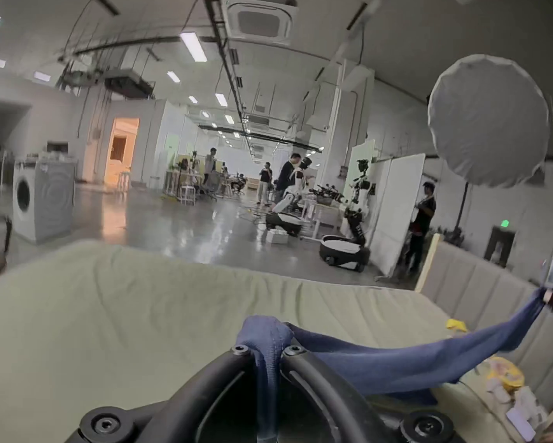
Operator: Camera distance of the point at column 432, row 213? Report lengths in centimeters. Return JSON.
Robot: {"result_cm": 360.0}
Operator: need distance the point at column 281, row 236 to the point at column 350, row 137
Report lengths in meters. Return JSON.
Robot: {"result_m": 4.028}
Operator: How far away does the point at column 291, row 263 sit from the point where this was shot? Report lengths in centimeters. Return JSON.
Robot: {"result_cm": 276.2}
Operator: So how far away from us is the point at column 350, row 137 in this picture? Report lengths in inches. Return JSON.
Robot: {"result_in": 229.2}
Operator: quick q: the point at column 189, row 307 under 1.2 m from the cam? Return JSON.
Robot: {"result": true}
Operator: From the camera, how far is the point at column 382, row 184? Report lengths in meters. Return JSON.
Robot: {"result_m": 3.584}
